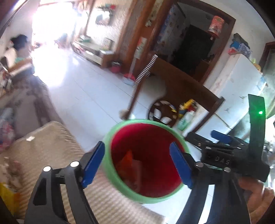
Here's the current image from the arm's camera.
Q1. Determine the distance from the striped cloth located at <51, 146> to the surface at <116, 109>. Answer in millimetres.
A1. 1279 mm

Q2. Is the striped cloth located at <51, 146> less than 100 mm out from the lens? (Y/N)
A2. N

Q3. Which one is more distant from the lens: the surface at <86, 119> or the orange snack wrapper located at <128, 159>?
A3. the surface at <86, 119>

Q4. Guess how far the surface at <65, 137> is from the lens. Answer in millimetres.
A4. 252 mm

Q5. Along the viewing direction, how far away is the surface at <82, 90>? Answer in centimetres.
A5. 151.4 cm

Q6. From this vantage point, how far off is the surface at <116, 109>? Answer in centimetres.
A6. 147.2 cm

